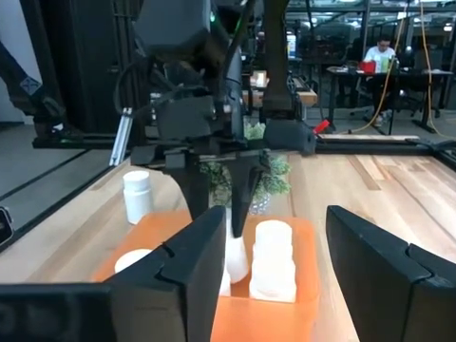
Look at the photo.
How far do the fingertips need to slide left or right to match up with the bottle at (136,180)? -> It comes to 17.5cm to the left.
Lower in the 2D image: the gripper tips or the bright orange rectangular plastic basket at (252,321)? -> In the 2D image, the bright orange rectangular plastic basket at (252,321) appears lower than the gripper tips.
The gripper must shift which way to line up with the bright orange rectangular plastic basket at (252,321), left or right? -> The answer is left.
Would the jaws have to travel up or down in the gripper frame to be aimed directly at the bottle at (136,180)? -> The gripper should go down.
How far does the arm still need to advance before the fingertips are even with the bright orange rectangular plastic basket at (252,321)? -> Approximately 8.4cm.
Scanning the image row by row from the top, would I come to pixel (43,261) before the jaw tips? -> No.
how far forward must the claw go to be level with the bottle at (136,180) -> Still 30.5cm.
